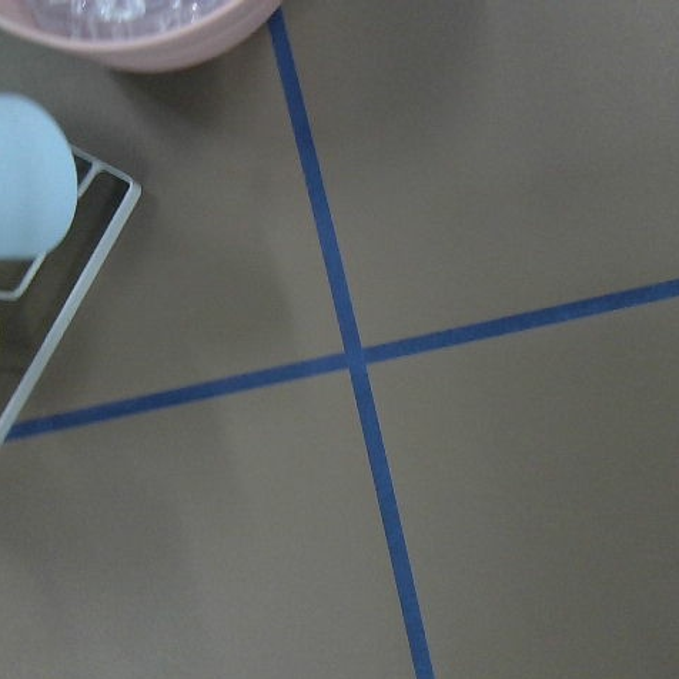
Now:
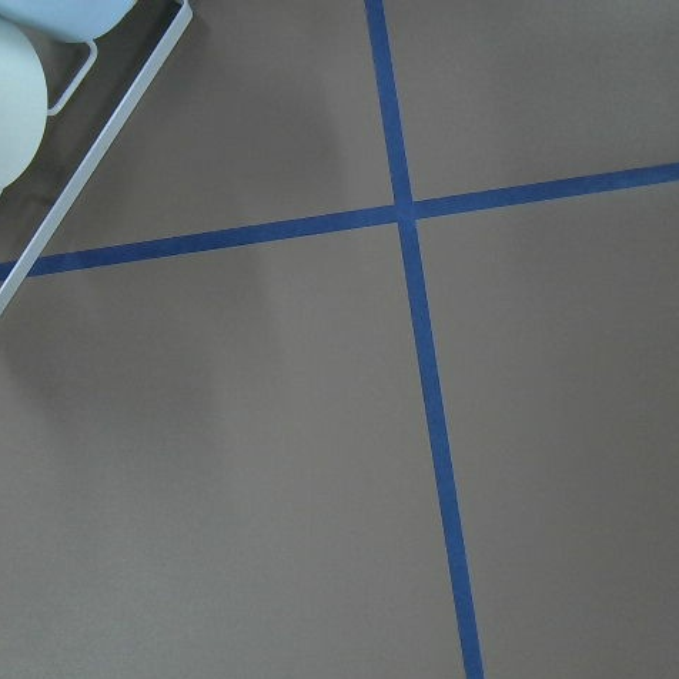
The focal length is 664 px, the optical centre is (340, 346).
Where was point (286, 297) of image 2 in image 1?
[247, 446]
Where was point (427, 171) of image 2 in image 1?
[372, 318]
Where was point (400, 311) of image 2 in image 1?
[355, 452]
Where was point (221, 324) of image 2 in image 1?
[188, 475]
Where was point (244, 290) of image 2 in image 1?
[207, 441]
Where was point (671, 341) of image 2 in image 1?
[615, 465]
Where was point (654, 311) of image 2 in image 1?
[597, 437]
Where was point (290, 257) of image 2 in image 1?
[248, 408]
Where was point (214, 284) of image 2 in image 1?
[179, 438]
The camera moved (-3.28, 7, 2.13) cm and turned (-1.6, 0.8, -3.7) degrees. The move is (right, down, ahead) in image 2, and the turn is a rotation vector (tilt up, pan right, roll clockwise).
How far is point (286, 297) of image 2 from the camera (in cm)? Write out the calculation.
Match in image 1: (247, 446)
Lens distortion: small
With the camera's turn undone = (247, 446) rotated by (1.6, -0.8, 3.7) degrees = (232, 421)
Parallax in y = 421 - 297 = 124 px
Pixels from centre = 421 - 346 = 75 px
Depth = (focal length * move down - pixels from centre * move ahead) / parallax = (664 * 7 - 75 * 2.13) / 124 = (4648 - 159.75) / 124 = 4488.25 / 124 = 36.2 cm
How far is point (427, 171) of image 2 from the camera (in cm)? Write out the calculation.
Match in image 1: (372, 318)
Lens distortion: small
With the camera's turn undone = (372, 318) rotated by (1.6, -0.8, 3.7) degrees = (365, 301)
Parallax in y = 301 - 171 = 130 px
Pixels from centre = 301 - 346 = -45 px
Depth = (focal length * move down - pixels from centre * move ahead) / parallax = (664 * 7 - (-45) * 2.13) / 130 = (4648 - (-95.85)) / 130 = 4743.85 / 130 = 36.5 cm
